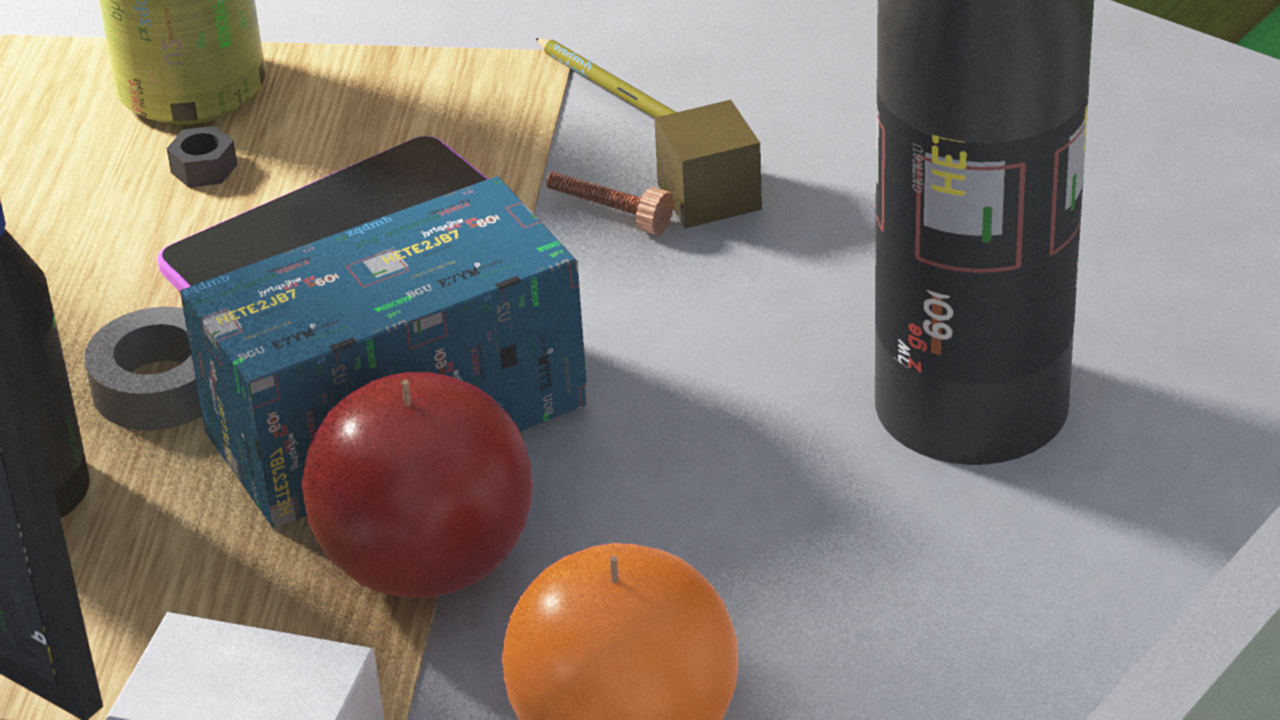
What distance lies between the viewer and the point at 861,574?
107.7 centimetres

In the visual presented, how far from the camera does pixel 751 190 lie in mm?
1246

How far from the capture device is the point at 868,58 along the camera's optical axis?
1341 mm

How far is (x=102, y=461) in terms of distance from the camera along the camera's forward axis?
1.14 m

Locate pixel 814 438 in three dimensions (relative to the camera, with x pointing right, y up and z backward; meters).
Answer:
(0.068, -0.030, -1.137)

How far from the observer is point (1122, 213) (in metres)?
1.24

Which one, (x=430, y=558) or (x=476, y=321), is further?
(x=476, y=321)

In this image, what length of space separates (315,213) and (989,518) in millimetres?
333

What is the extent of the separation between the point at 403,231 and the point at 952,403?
22.0 cm

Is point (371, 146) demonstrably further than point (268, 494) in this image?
Yes

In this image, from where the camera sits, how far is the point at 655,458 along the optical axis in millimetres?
1132

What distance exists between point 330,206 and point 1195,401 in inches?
14.77

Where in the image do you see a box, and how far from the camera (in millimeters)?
[382, 319], 1087 millimeters

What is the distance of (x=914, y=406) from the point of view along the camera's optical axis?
1.11m

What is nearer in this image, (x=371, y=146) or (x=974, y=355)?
(x=974, y=355)

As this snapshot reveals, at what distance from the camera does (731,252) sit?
123.2 centimetres

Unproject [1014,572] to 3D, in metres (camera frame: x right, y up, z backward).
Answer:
(0.137, -0.078, -1.074)

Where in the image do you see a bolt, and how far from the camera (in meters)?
[644,208], 1.233 meters

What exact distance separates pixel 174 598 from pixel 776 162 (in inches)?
13.85
